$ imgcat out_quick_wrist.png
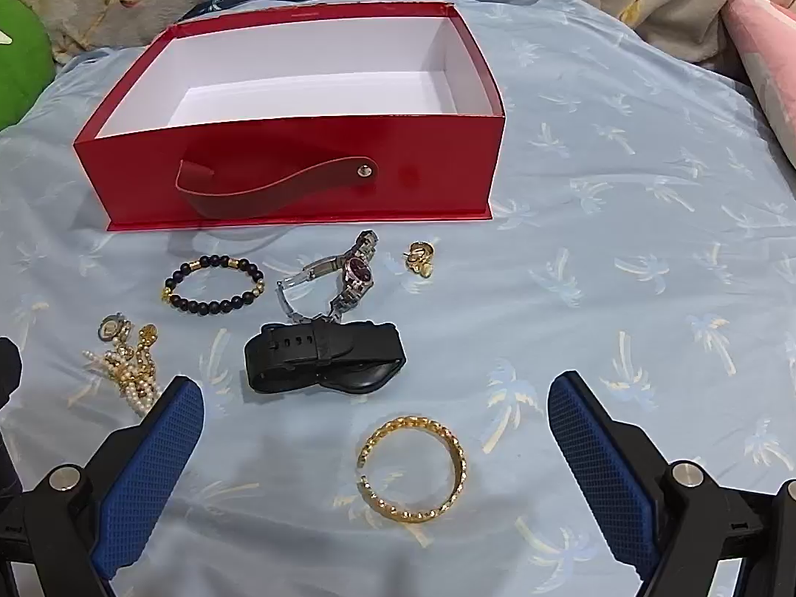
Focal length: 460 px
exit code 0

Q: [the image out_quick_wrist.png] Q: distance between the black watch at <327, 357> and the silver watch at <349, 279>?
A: about 71 millimetres
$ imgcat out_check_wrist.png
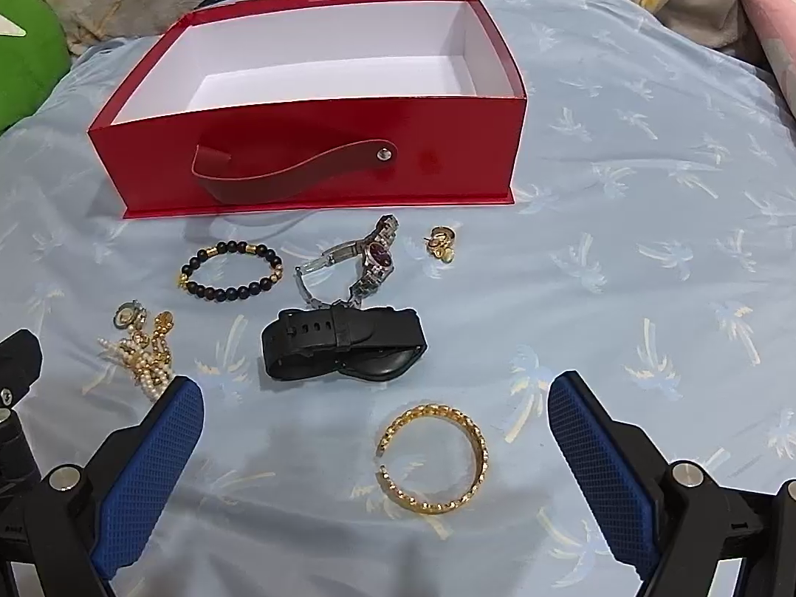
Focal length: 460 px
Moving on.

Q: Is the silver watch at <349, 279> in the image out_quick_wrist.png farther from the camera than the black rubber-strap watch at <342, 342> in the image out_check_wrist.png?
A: yep
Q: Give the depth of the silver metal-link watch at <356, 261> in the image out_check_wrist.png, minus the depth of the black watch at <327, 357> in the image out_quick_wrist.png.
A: 74 millimetres
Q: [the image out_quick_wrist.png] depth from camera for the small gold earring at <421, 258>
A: about 320 millimetres
